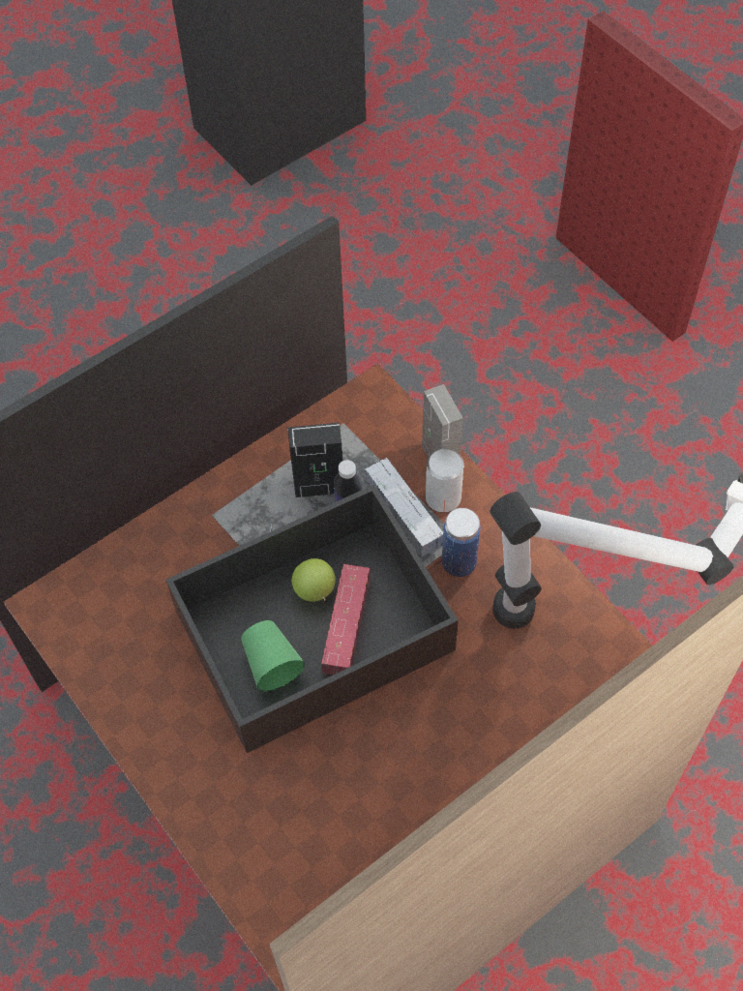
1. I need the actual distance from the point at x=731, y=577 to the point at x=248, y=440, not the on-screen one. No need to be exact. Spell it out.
Four feet
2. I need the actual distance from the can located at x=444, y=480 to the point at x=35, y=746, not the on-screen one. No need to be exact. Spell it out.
Four feet
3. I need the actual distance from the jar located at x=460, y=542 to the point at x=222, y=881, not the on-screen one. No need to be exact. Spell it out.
Two feet
